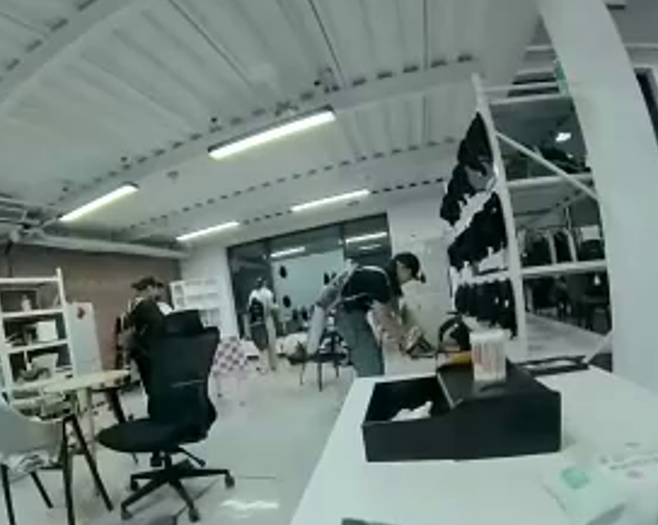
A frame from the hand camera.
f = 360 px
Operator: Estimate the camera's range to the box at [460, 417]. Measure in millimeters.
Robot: 446 mm
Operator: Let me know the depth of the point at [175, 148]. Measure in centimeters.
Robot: 398.3 cm
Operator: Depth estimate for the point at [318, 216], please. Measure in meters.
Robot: 5.959 m
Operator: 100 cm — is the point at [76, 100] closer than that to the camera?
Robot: no
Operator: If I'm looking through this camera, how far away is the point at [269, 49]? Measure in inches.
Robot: 111.3 in
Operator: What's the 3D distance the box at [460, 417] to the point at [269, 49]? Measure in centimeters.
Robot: 312.2 cm
